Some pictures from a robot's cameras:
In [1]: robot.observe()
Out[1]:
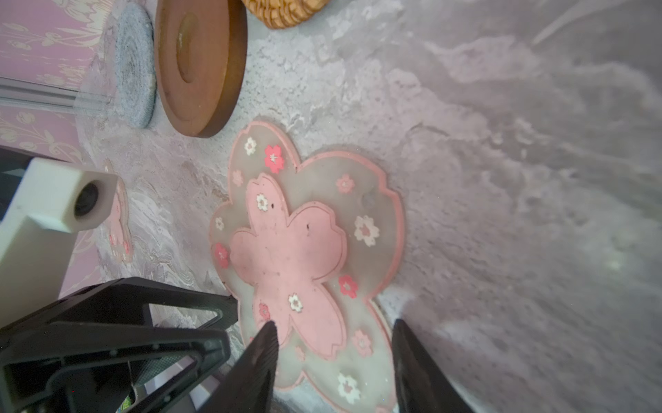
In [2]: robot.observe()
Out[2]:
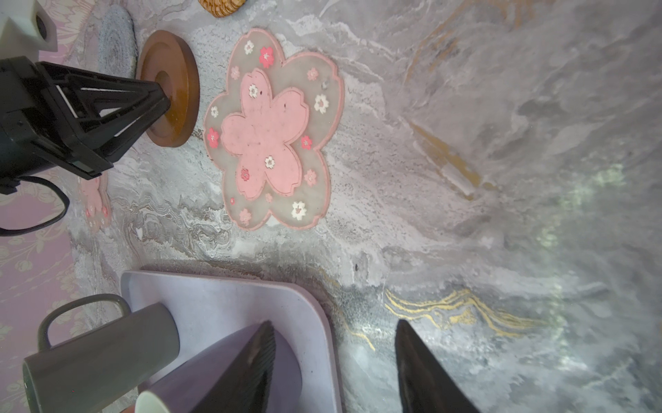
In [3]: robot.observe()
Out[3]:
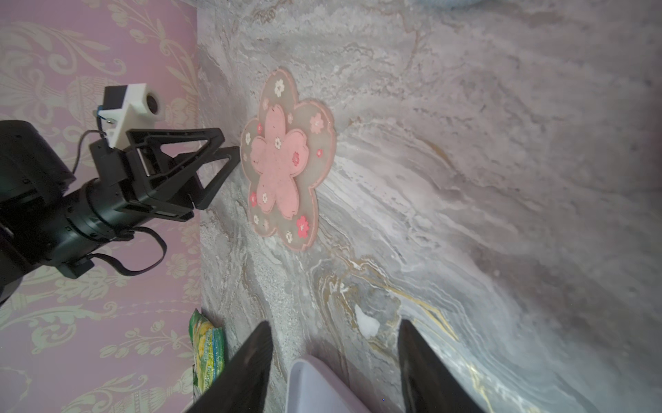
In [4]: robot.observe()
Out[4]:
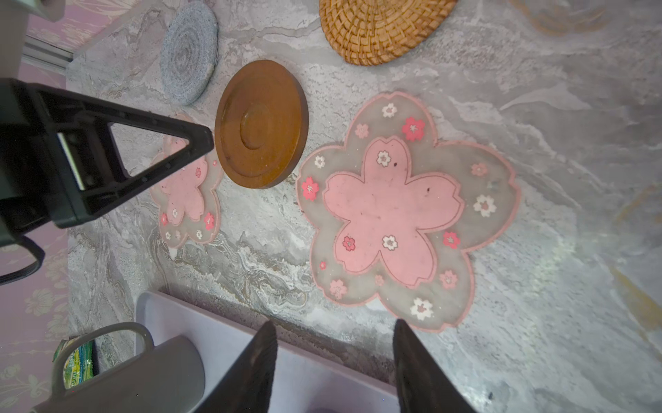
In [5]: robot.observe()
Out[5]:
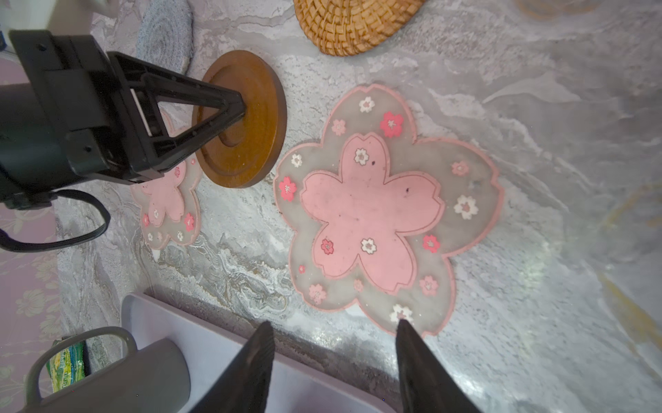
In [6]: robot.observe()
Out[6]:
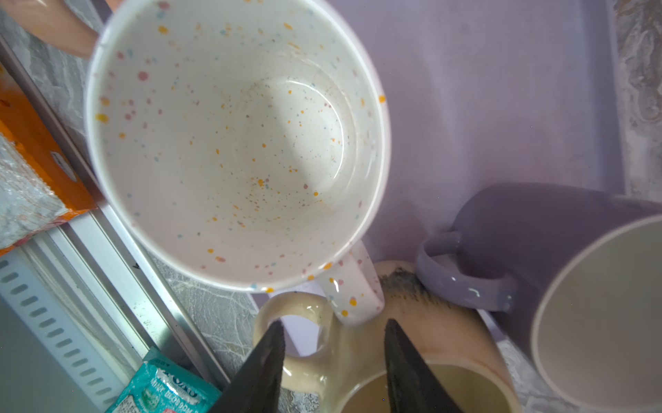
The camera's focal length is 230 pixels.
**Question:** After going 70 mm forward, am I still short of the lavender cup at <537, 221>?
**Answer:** no

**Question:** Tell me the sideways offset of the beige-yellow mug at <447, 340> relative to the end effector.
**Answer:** right 50 mm

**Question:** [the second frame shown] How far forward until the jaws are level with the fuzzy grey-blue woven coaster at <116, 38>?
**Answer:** 292 mm

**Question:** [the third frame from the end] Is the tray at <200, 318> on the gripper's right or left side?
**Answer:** left

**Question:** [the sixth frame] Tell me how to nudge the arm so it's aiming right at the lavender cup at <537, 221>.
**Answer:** right 100 mm, up 29 mm

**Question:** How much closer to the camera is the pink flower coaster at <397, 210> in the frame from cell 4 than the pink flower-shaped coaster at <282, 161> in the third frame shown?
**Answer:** 52 mm

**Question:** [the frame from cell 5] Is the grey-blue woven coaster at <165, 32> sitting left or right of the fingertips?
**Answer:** left

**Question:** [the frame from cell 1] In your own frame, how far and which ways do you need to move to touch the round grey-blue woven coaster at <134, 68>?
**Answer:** left 191 mm, up 94 mm, forward 198 mm

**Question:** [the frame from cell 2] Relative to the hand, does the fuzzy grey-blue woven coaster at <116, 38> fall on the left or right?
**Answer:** left

